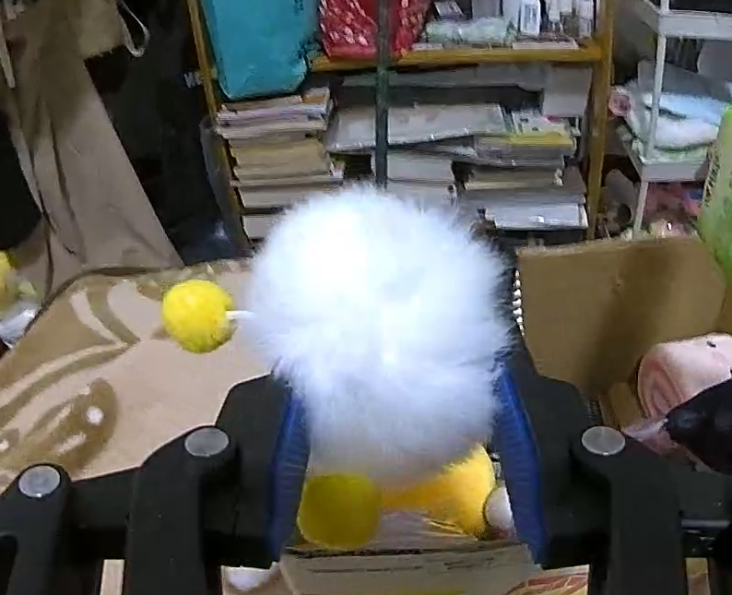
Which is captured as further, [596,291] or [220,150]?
[220,150]

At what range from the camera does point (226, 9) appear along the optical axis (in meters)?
0.77

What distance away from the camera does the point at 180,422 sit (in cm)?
34.4

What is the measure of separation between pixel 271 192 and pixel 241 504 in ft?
3.20

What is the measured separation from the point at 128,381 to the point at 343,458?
325 mm

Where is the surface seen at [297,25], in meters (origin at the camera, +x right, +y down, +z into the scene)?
(-0.112, -0.416, 0.806)

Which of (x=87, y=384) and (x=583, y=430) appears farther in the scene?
(x=87, y=384)

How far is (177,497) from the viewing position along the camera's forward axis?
7.0 centimetres

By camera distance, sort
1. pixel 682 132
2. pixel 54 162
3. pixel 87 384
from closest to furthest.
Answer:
1. pixel 87 384
2. pixel 682 132
3. pixel 54 162

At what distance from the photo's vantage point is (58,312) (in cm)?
46.5

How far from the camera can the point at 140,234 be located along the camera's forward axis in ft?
3.26

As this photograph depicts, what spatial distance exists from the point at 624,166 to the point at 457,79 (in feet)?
1.15

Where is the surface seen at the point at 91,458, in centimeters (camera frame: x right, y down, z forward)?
(-17.4, 10.9, 32.6)

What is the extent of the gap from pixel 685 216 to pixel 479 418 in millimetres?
1128

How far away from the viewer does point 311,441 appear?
9.4cm

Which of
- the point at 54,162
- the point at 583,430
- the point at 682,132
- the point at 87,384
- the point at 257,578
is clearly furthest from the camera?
the point at 54,162

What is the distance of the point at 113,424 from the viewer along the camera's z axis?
345 millimetres

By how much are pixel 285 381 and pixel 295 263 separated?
0.064 feet

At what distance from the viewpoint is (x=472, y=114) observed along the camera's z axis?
945mm

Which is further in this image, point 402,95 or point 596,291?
point 402,95

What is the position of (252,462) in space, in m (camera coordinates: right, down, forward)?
(-0.017, 0.025, 0.081)

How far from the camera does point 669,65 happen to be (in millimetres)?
863

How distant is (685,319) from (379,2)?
642 mm
